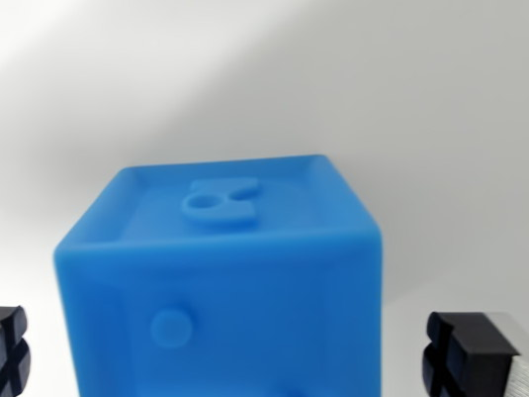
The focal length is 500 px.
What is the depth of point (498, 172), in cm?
13.4
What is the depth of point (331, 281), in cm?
8.6
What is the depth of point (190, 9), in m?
0.122
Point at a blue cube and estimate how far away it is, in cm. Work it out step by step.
Location: (220, 282)
Opposite edges: (60, 291), (380, 291)
Span in pixels = 380 - 60 = 320 px
Physical span ≈ 5.4 cm
Distance from the camera = focal length · physical span / span in pixels = 500 · 5.4 / 320 = 8.4 cm
